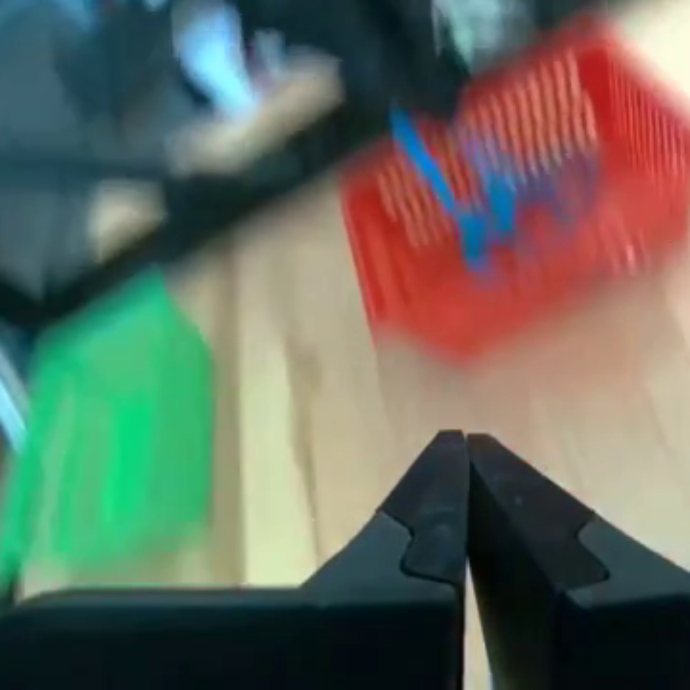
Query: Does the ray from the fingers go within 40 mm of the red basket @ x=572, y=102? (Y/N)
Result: N
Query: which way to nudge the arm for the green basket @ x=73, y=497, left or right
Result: Left
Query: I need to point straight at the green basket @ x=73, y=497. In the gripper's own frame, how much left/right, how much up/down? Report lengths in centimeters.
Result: Left by 21.6 cm, down by 16.0 cm
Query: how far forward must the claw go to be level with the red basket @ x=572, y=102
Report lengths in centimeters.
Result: Roughly 24.8 cm
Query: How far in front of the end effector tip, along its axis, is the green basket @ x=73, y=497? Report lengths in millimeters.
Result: Roughly 224 mm
